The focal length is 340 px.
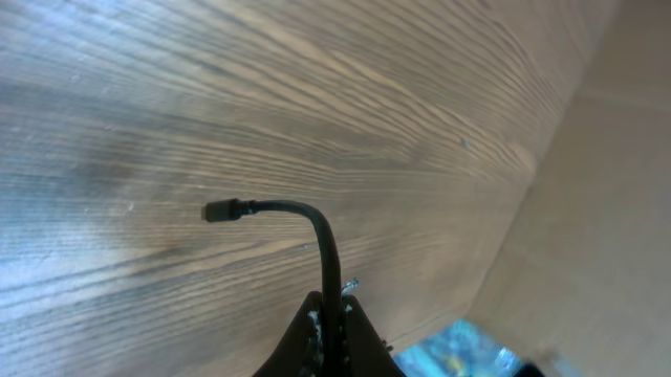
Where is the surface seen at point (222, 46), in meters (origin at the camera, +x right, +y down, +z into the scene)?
(-0.068, -0.085, 0.201)

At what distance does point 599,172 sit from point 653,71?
0.680ft

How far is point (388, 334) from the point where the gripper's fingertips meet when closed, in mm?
514

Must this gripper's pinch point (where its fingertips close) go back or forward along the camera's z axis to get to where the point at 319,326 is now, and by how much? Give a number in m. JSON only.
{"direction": "back", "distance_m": 0.022}

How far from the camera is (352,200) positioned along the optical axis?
348 millimetres

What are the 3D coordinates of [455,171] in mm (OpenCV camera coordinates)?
(168, -25, 483)

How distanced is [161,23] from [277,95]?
83mm

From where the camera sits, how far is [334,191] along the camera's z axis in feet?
1.060

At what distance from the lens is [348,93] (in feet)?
0.935

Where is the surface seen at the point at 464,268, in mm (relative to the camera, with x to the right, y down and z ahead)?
(261, 162, 693)

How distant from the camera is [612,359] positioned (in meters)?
0.672

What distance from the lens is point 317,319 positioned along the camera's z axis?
0.075m

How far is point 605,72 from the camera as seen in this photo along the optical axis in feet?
2.278

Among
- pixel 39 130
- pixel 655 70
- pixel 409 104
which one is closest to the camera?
pixel 39 130

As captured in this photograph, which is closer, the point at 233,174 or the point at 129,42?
the point at 129,42

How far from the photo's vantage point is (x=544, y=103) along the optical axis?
62.4 centimetres

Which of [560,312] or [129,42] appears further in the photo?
[560,312]

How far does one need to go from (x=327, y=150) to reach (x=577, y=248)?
2.256ft

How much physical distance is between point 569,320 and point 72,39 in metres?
0.911

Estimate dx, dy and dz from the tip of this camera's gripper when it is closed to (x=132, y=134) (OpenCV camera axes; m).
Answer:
(-0.112, -0.064, 0.092)

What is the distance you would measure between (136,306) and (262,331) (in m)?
0.135

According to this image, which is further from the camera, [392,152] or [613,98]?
[613,98]

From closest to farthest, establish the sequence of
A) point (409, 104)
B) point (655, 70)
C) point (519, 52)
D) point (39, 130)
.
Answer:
1. point (39, 130)
2. point (409, 104)
3. point (519, 52)
4. point (655, 70)

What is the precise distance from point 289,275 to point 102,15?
246mm

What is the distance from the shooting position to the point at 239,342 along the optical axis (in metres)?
0.318

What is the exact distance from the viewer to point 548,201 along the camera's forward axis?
0.755m

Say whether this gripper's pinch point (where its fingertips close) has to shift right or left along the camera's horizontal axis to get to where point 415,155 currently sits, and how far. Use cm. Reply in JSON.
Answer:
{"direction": "right", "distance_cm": 9.2}
